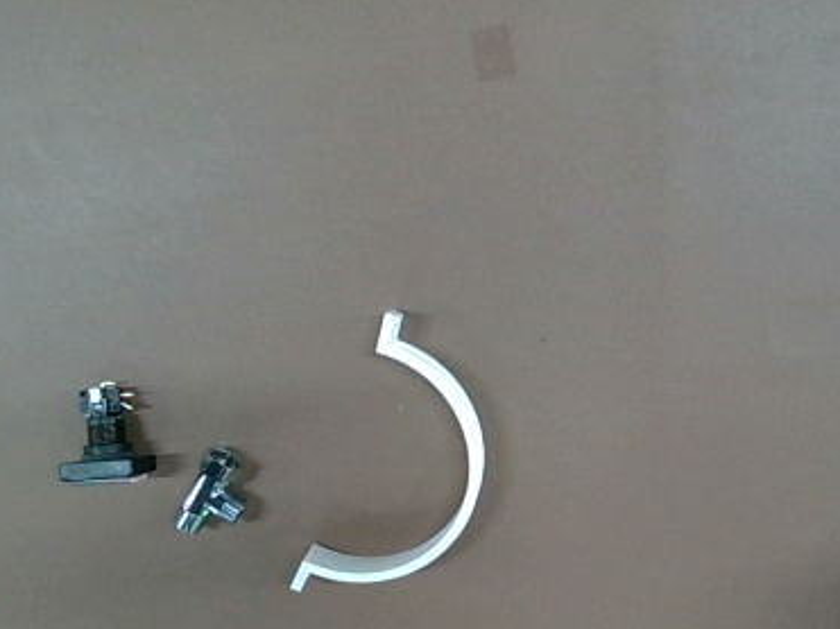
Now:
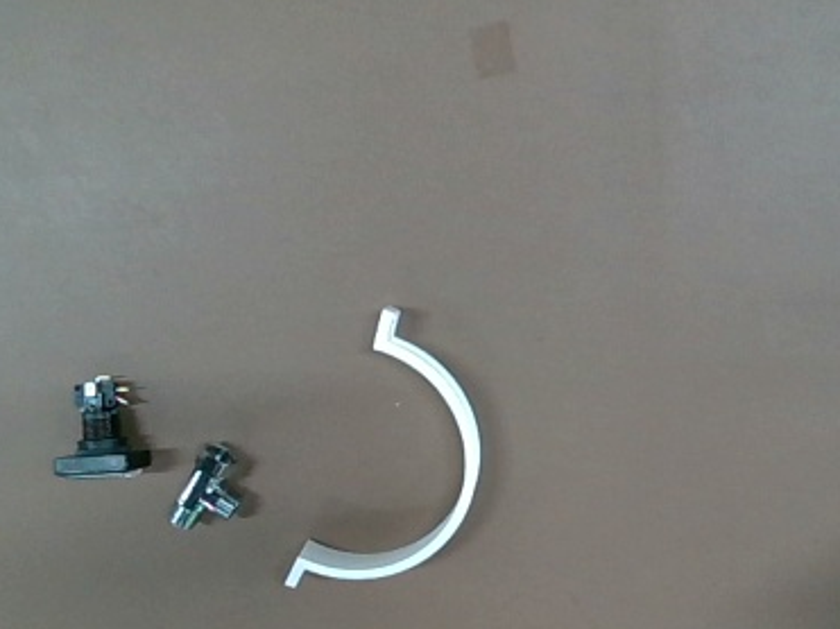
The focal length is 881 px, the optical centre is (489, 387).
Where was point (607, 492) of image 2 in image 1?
[612, 493]
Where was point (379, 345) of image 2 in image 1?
[382, 348]
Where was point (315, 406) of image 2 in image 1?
[319, 409]
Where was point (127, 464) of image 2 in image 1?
[133, 469]
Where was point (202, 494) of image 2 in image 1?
[207, 498]
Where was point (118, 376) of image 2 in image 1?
[123, 382]
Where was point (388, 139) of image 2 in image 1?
[389, 142]
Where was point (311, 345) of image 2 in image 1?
[314, 348]
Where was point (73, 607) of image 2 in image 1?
[80, 612]
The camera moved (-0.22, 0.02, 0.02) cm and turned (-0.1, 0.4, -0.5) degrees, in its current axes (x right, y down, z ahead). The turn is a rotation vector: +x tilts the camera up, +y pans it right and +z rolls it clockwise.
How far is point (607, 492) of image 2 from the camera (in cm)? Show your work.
Match in image 1: (612, 493)
Lens distortion: small
Corrected for the turn = (612, 493) rotated by (0.1, -0.4, 0.5) degrees = (605, 492)
Disparity in x = 605 - 607 = -2 px, too small to triangulate
Depth by eye: about 56.3 cm
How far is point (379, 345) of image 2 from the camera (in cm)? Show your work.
Match in image 1: (382, 348)
Lens distortion: small
Corrected for the turn = (382, 348) rotated by (0.1, -0.4, 0.5) degrees = (376, 345)
Disparity in x = 376 - 379 = -3 px, too small to triangulate
Depth by eye: about 54.2 cm
